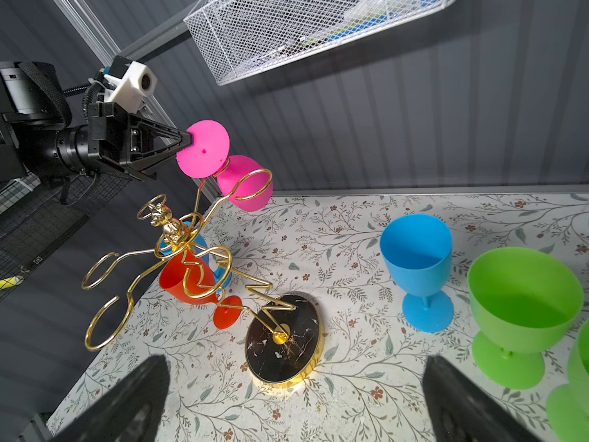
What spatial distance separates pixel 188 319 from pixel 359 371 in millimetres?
421

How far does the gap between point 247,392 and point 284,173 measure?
0.540 m

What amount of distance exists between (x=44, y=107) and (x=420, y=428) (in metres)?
0.594

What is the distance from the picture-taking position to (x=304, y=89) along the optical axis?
0.573 m

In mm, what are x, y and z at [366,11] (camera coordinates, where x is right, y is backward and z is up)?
(96, -347, 259)

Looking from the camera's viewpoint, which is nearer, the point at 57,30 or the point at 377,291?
the point at 377,291

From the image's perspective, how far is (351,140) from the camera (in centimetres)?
61.6

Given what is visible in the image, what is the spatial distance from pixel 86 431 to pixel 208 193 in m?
1.001

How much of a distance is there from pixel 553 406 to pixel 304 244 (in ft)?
1.501

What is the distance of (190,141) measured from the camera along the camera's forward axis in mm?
347

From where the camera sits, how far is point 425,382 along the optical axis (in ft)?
0.321

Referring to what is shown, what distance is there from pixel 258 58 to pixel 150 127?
0.698 feet

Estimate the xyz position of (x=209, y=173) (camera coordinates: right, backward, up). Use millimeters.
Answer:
(-108, -337, 57)

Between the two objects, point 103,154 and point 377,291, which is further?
point 377,291

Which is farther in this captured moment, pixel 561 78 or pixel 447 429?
pixel 561 78

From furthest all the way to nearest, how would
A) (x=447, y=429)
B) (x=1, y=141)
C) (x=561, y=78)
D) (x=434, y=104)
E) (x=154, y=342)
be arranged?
(x=154, y=342), (x=434, y=104), (x=561, y=78), (x=1, y=141), (x=447, y=429)

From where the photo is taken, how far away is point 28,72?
296mm

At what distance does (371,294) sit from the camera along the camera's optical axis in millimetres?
484

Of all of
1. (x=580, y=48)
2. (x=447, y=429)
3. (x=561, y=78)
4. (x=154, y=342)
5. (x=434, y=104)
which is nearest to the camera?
(x=447, y=429)

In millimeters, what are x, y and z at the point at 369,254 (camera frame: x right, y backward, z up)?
(155, -541, -65)

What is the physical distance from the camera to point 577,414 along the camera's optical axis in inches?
11.35

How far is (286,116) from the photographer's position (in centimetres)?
64.7

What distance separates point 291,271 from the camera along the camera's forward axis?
601 millimetres
